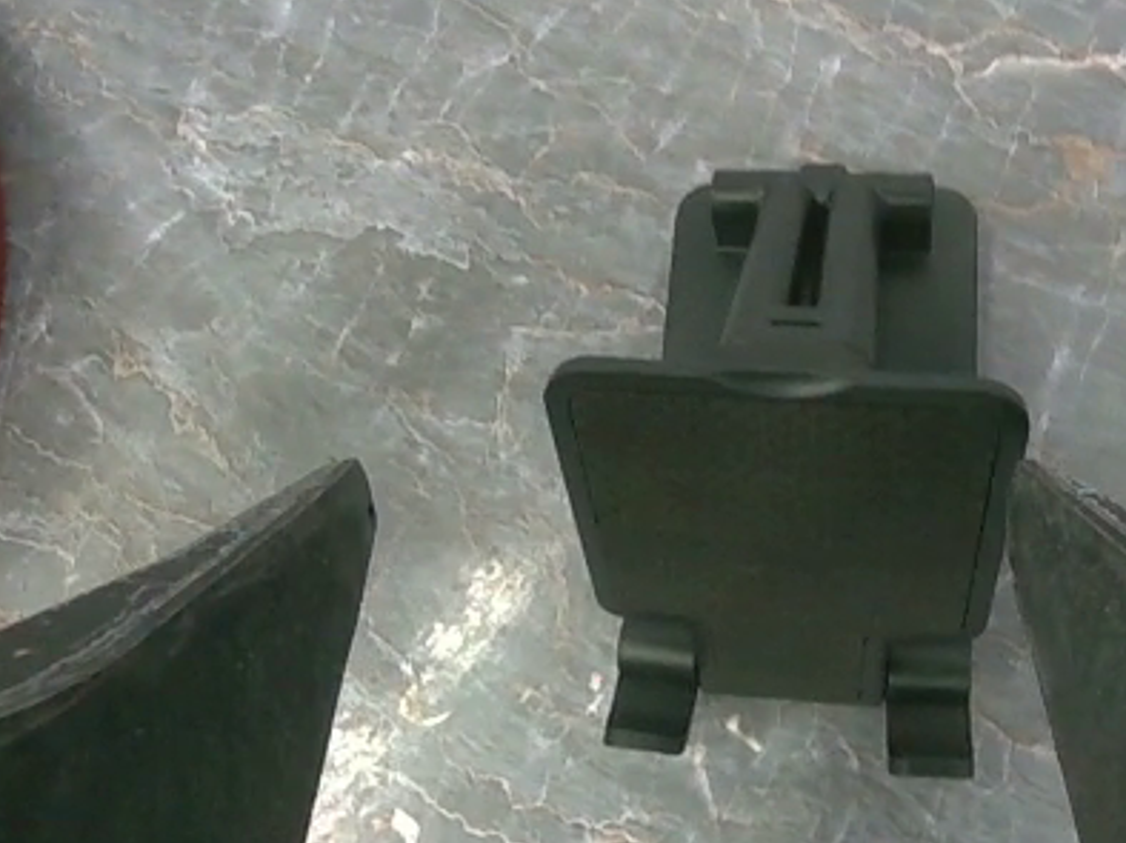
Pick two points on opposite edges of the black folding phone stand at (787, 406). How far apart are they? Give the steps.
Real size ≈ 10.9 cm
Opposite edges: (762, 695), (808, 168)
Size in the image = √((808 − 762)² + (695 − 168)²) = 529 px
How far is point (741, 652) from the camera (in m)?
0.208
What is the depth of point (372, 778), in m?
0.245
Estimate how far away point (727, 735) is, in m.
0.237
